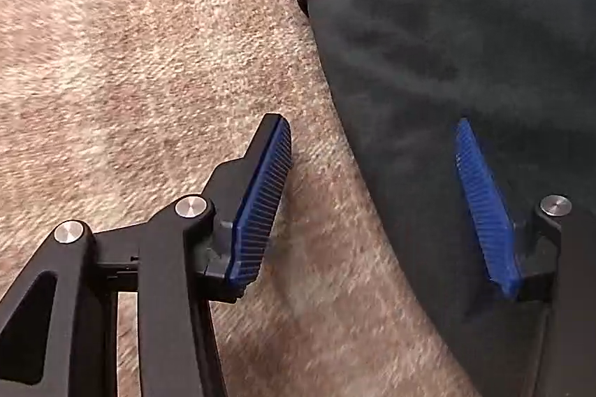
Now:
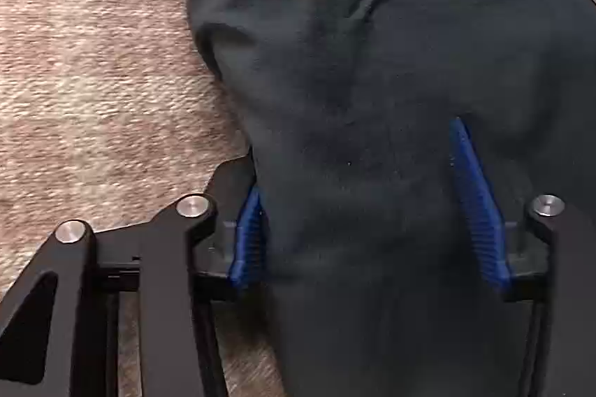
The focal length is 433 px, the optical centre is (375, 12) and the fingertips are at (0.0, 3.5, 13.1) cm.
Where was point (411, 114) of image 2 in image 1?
[481, 33]
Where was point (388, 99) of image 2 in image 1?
[461, 18]
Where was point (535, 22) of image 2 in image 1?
out of view
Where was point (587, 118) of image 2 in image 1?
out of view
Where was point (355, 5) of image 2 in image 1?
out of view
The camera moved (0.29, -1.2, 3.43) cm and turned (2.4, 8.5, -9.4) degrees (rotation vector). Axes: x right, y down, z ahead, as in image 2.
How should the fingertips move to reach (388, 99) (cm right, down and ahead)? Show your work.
Same point in image 1: (461, 18)
Lens distortion: small
Corrected for the turn = (461, 18) rotated by (-2.4, -8.5, 9.4) degrees = (392, 44)
Disparity in y = 44 - 99 = -55 px
Pixels from centre = 44 - 12 = 32 px
Depth = (focal length * move down - pixels from centre * move ahead) / disparity = (433 * (-1.2) - 32 * 3.43) / (-55) = (-519.6 - 109.76) / (-55) = -629.36 / (-55) = 11.4 cm
Right of the camera = (x - centre x) * depth / focal length = (388 - 375) * 11.4 / 433 = 0.3 cm
Down from the camera = (y - centre y) * depth / focal length = (99 - 12) * 11.4 / 433 = 2.3 cm
From the fingertips = (right, down, depth) - fingertips = (0.3, 2.3, 11.4) - (0.0, 3.5, 13.1) = (0.3, -1.2, -1.7) cm
Would the fingertips close on that exact spot? maybe
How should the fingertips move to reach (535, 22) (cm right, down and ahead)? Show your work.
Same point in image 1: out of view, so can't triangulate
Depth ~ 16.9 cm
Right of the camera ~ 6.6 cm
Down from the camera ~ 0.4 cm
From the fingertips = (right, down, depth) - fingertips = (6.6, 0.4, 16.9) - (0.0, 3.5, 13.1) = (6.6, -3.1, 3.8) cm
Would the fingertips close on that exact spot? no
